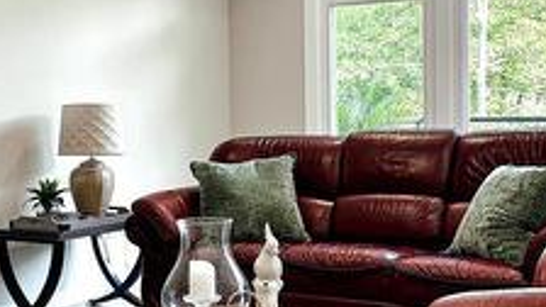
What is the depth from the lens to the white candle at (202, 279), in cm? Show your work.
Edges: (203, 259), (202, 306)
True size parallel to the image plane ≈ 12.7 cm
Size in the image = √((203 − 202)² + (306 − 259)²) = 47 px
Focal length ≈ 860 px
Depth = focal length × true size / size in the image = 860 × 12.7 / 47 = 232.4 cm
